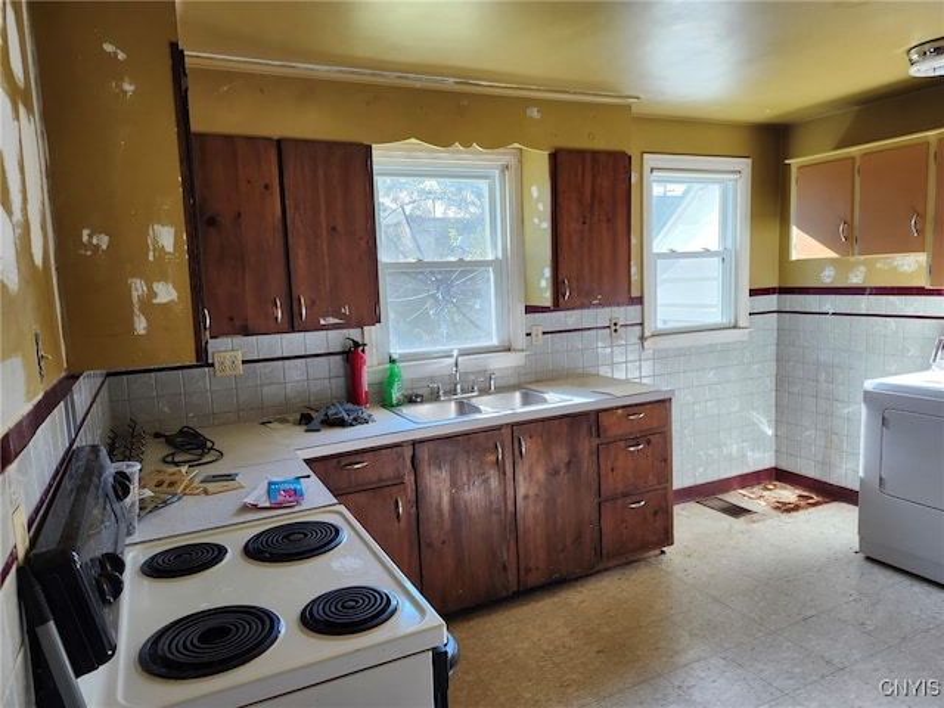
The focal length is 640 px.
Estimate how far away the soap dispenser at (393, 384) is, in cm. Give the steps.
Opposite edges: (392, 354), (392, 407)
True size ≈ 25.0 cm
Size in pixels = 407 - 354 = 53 px
Depth = focal length * true size / size in pixels = 640 * 25.0 / 53 = 301.9 cm
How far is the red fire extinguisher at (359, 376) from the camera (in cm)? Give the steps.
Opposite edges: (357, 340), (359, 405)
True size ≈ 30.3 cm
Size in pixels = sqrt((359 - 357)^2 + (405 - 340)^2) = 65 px
Depth = focal length * true size / size in pixels = 640 * 30.3 / 65 = 298.3 cm
